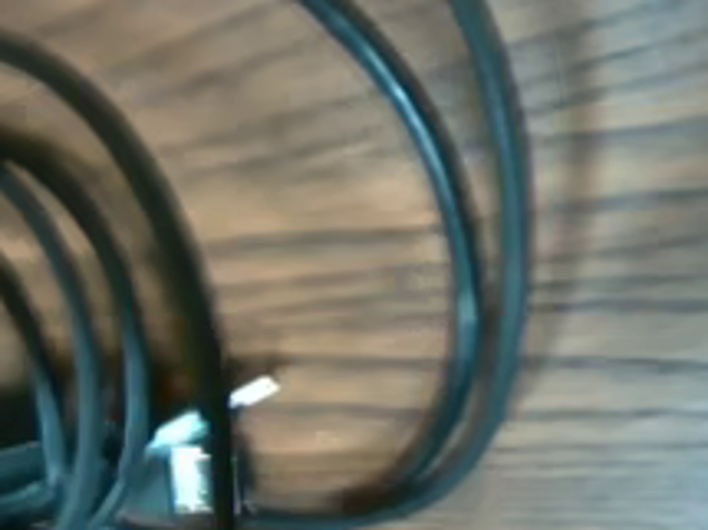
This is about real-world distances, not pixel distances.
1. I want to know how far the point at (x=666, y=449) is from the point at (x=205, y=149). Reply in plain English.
Going straight from the point at (x=666, y=449) to the point at (x=205, y=149) covers 8.6 centimetres.
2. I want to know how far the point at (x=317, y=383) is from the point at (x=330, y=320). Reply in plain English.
Going straight from the point at (x=317, y=383) to the point at (x=330, y=320) covers 1.3 centimetres.
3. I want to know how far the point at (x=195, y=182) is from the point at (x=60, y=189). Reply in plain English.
Going straight from the point at (x=195, y=182) to the point at (x=60, y=189) covers 2.7 centimetres.
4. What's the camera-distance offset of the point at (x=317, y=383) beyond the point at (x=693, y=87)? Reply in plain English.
The point at (x=317, y=383) is more remote from the camera than the point at (x=693, y=87) by 4.6 centimetres.
